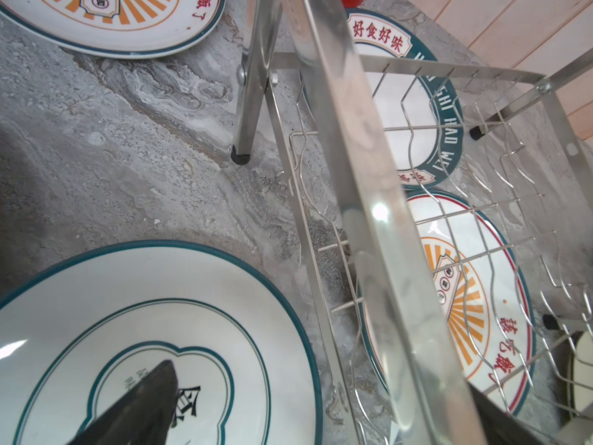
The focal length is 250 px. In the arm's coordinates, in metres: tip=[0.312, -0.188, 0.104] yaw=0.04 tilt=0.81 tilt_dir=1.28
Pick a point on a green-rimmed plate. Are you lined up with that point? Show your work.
Green-rimmed plate: pixel (144, 307)
Spot straight below the gripper: (254, 343)
Gap right in the image ~ -0.072 m
Gap up in the image ~ 0.024 m
Image right, in the arm's axes = (cos(yaw), sin(yaw)) = (cos(0.04), sin(0.04)) = (0.999, 0.040)
Image up, in the arm's axes = (-sin(yaw), cos(yaw)) = (-0.040, 0.999)
Move = gap right * image right + gap up * image up = -0.072 * (0.999, 0.040) + 0.024 * (-0.040, 0.999) = (-0.073, 0.021) m
Target = tip + move = (0.312, -0.188) + (-0.073, 0.021) = (0.239, -0.167) m
Length of the move = sqrt((-0.073)**2 + 0.021**2) = 0.076 m
Lined up (within 0.02 m)? 0.076 >= 0.02, so no
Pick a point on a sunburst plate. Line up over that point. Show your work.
Sunburst plate: pixel (509, 293)
Spot straight below the gripper: (254, 343)
Gap right in the image ~ 0.258 m
Gap up in the image ~ 0.037 m
Image right, in the arm's axes = (cos(yaw), sin(yaw)) = (cos(0.04), sin(0.04)) = (0.999, 0.040)
Image up, in the arm's axes = (-sin(yaw), cos(yaw)) = (-0.040, 0.999)
Move = gap right * image right + gap up * image up = 0.258 * (0.999, 0.040) + 0.037 * (-0.040, 0.999) = (0.256, 0.047) m
Target = tip + move = (0.312, -0.188) + (0.256, 0.047) = (0.568, -0.141) m
Length of the move = sqrt(0.256**2 + 0.047**2) = 0.260 m
Lined up before moving (within 0.02 m)? 0.260 >= 0.02, so no
